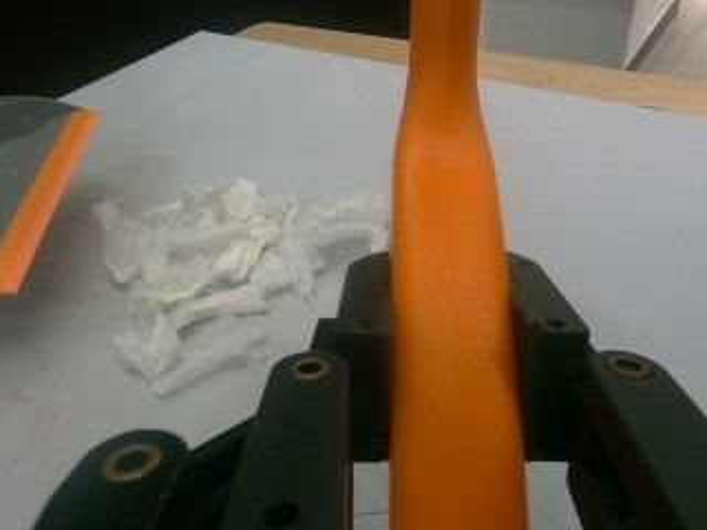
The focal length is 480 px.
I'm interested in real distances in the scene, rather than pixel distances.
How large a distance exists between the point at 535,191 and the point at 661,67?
75.72 inches

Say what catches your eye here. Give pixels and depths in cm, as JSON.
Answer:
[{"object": "scraps", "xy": [224, 270], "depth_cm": 27.6}, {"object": "dustpan lip", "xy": [34, 204], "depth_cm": 27.6}]

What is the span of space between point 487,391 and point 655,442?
0.092ft

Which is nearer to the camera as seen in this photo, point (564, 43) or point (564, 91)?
point (564, 91)

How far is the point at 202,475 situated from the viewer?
6.5 centimetres

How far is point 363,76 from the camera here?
0.46 m

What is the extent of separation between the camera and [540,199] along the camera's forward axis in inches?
11.35

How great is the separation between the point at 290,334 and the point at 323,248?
6.4cm

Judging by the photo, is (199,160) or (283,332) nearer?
(283,332)

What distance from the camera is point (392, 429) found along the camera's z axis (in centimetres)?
8.0

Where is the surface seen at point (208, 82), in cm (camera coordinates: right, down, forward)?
(-14.6, -18.6, 50.4)

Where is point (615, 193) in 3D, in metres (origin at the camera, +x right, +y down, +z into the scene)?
(0.161, -0.044, 0.280)

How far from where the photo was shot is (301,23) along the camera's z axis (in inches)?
28.17

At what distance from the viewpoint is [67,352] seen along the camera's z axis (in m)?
0.27

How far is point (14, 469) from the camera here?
8.91 inches

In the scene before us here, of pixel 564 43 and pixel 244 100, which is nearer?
pixel 244 100

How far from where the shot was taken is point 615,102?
35.0cm

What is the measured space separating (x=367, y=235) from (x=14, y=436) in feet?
0.65
